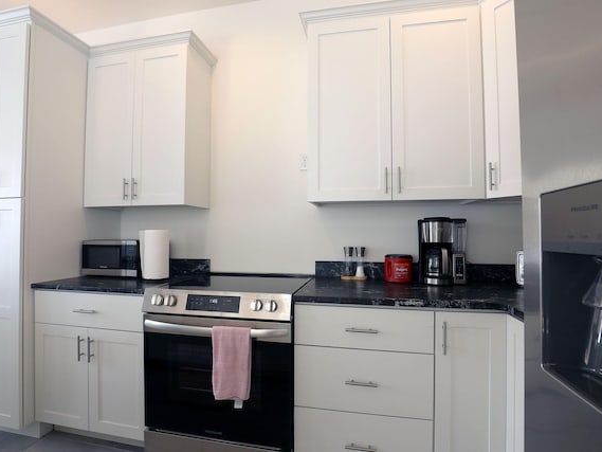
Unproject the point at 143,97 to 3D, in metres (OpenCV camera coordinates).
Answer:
(-1.01, -0.82, 2.25)

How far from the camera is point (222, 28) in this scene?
8.14 feet

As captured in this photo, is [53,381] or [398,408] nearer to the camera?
[398,408]

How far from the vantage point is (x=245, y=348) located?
1585 mm

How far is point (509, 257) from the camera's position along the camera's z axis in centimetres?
201

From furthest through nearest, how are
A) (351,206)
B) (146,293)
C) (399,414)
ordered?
1. (351,206)
2. (146,293)
3. (399,414)

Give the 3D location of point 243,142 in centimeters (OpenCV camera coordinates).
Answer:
(-40, -58, 242)

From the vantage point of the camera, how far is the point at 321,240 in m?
2.28

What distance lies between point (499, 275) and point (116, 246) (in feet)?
7.83

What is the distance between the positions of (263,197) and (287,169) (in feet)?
0.81

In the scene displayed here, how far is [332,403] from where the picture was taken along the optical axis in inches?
61.1

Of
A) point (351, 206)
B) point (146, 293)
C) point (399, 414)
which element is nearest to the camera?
point (399, 414)

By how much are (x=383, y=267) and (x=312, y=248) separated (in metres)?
0.47

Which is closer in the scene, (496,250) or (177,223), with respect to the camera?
(496,250)

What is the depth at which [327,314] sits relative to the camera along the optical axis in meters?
1.57

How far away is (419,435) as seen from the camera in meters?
1.47

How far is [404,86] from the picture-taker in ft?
6.03

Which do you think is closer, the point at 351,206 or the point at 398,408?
the point at 398,408

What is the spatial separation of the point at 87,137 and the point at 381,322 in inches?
87.4

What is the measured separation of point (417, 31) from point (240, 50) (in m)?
1.23

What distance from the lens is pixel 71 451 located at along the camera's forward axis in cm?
193

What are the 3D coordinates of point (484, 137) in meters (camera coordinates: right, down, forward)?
(0.94, -0.45, 1.75)

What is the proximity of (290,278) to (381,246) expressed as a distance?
62 centimetres
